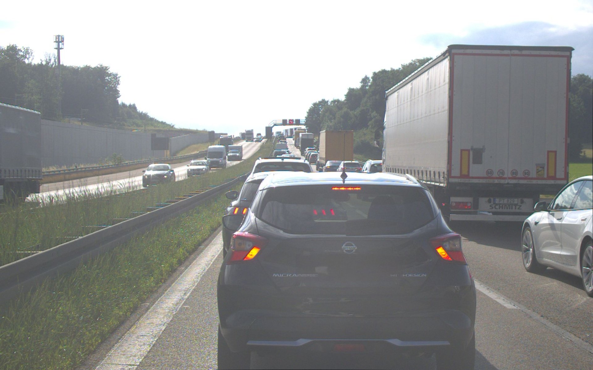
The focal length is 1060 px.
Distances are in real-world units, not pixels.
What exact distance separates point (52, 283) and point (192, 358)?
4.57 ft

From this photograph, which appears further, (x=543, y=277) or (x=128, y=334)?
(x=543, y=277)

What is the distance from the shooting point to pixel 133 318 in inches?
407

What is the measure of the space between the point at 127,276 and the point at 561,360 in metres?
5.05

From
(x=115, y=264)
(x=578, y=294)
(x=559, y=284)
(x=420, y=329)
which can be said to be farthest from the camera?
(x=559, y=284)

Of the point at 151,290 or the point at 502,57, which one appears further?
the point at 502,57

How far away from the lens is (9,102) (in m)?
40.6

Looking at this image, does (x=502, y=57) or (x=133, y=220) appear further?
(x=502, y=57)

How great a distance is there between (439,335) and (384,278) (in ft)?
1.60

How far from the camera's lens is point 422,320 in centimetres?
669

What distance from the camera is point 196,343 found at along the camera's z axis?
29.6ft

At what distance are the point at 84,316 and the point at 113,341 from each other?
1.11 ft

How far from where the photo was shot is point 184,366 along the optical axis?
7.63 m

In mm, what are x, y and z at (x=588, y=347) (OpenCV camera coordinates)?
(2524, 1418, 9099)

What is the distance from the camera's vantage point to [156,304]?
11.5 meters

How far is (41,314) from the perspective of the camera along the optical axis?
7.60 m

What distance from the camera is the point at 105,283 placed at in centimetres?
1039

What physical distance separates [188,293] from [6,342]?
556 cm

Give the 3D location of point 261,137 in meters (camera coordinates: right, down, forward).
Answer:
(-0.21, -0.28, 6.91)

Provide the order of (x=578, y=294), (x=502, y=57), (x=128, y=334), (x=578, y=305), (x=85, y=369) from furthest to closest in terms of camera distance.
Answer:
(x=502, y=57)
(x=578, y=294)
(x=578, y=305)
(x=128, y=334)
(x=85, y=369)

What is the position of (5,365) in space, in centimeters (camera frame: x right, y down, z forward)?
(-186, 118, 681)

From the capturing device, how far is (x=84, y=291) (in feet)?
30.1

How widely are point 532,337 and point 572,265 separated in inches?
166
